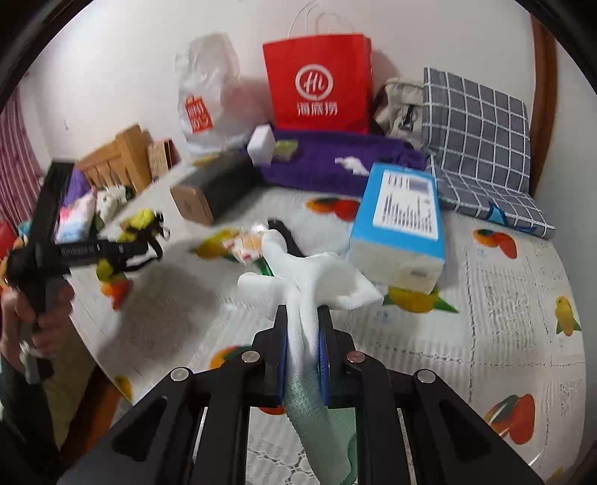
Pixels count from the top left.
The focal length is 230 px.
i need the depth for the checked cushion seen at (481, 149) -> 31.3 centimeters.
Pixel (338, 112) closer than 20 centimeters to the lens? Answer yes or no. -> No.
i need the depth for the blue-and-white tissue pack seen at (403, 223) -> 19.9 centimeters.
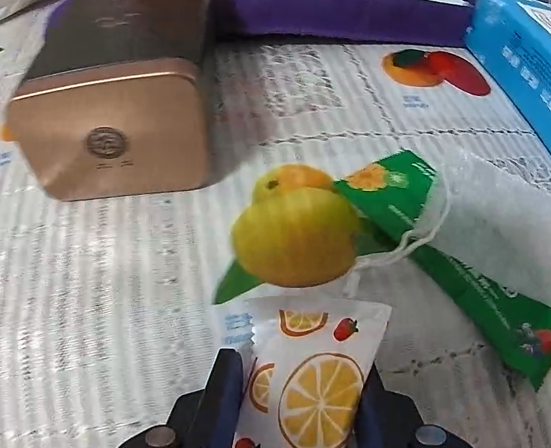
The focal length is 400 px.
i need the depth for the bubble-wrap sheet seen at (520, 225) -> 17.1 centimeters.
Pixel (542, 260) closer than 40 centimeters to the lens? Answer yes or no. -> Yes.
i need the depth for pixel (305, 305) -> 11.3 centimeters.
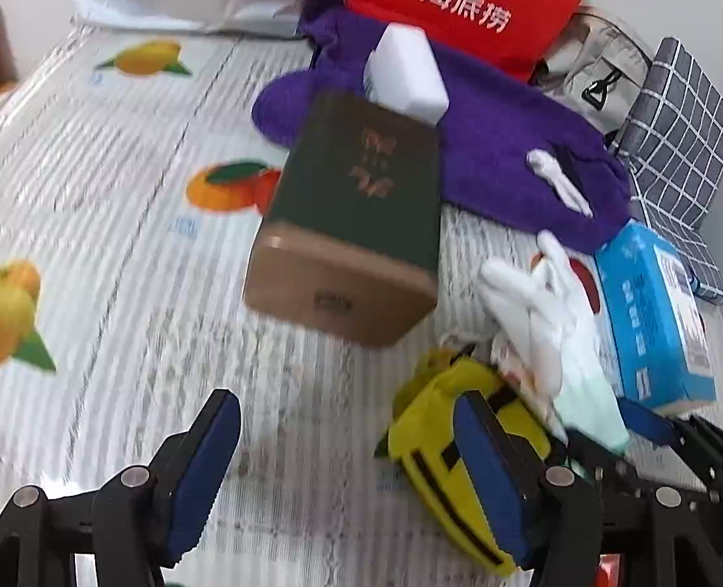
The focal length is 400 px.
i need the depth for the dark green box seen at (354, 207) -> 16.7 centimeters.
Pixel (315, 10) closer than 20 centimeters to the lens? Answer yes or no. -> No.
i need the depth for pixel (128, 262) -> 18.4 centimeters.
